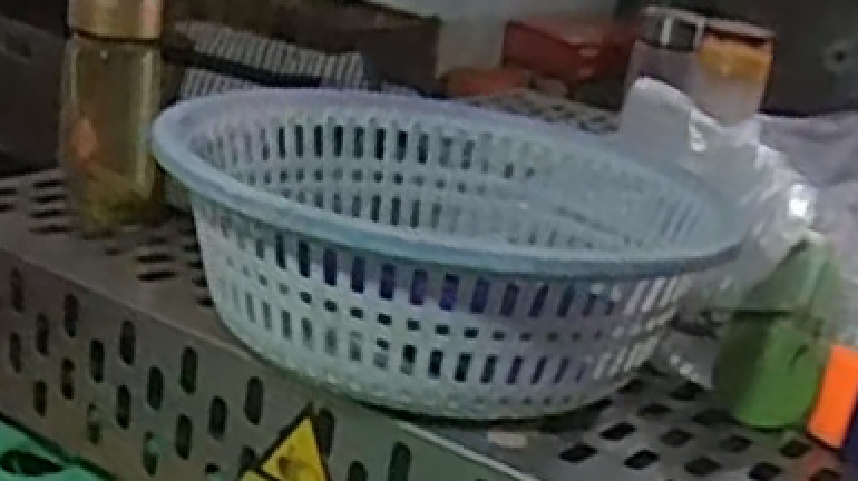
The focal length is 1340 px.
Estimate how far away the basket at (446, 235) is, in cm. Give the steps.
Edges: (150, 127), (734, 254)
True size ~ 39.6 cm
Apparent size = sqrt((734 - 150)**2 + (254 - 127)**2) = 598 px
Depth = focal length * true size / apparent size = 1340 * 39.6 / 598 = 88.7 cm
